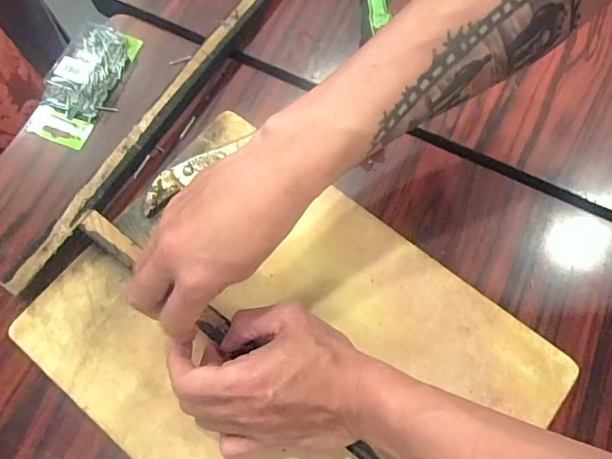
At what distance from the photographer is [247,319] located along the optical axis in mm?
301

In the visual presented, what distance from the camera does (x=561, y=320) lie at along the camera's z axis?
0.36m

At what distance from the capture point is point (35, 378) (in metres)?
0.34

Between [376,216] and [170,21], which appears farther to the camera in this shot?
[170,21]

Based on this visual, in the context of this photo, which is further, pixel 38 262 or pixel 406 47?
pixel 38 262

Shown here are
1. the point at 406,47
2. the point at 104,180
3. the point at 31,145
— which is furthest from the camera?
the point at 31,145

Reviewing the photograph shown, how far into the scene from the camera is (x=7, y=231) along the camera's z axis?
1.259 ft

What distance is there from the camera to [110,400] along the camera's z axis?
12.88 inches

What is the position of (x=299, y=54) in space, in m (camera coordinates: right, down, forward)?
(-0.006, -0.161, 0.419)

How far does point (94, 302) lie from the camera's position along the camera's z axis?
350mm

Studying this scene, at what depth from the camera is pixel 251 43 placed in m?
0.43

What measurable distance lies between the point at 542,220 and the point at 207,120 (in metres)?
0.30

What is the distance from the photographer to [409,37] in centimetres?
25.3

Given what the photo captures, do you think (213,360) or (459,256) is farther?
(459,256)

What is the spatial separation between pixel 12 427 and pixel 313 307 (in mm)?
236

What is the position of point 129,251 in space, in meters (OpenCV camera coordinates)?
(-0.134, 0.016, 0.344)

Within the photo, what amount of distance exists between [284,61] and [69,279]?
0.26m

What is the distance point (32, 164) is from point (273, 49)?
241 millimetres

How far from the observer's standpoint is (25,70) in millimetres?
490

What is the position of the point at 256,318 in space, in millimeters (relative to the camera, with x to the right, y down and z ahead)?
(-33, 58, 299)

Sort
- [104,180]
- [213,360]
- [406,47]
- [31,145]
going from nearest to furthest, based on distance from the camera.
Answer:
[406,47] < [213,360] < [104,180] < [31,145]

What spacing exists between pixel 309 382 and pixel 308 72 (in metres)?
0.27

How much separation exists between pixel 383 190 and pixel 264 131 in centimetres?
16.2
